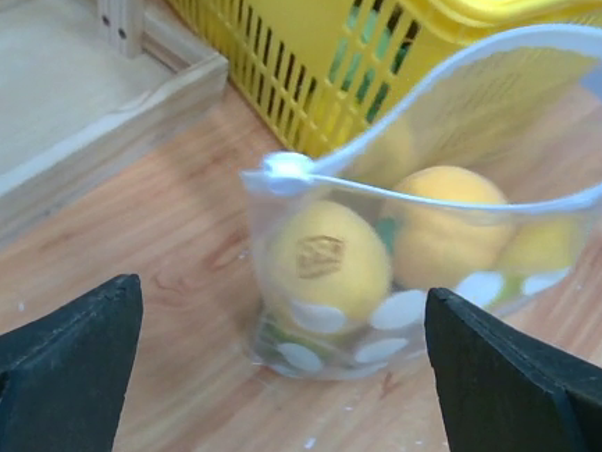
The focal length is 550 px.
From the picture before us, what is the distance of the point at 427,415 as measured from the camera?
39.5 cm

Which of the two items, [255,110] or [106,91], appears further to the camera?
[255,110]

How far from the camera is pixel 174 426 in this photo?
348mm

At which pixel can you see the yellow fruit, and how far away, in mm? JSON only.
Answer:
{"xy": [320, 260], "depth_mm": 233}

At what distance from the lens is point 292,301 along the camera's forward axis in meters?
0.25

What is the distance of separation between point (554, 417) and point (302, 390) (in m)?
0.32

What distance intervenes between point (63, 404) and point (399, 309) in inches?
7.21

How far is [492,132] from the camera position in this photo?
30.3 centimetres

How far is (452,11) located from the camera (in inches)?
10.65

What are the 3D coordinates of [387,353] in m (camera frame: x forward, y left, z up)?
(0.288, -0.045, -0.067)

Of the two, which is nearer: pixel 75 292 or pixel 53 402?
pixel 53 402

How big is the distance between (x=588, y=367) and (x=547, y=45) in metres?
0.18

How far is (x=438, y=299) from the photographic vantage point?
0.444 feet

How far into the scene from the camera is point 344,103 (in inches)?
15.50

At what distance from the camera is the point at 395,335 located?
10.64 inches

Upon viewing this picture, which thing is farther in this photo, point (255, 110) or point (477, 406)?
point (255, 110)

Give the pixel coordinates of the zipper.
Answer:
[473, 206]

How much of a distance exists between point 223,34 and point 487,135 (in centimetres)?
29.6

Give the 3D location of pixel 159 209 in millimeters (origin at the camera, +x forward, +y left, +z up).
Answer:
(441, 116, 14)
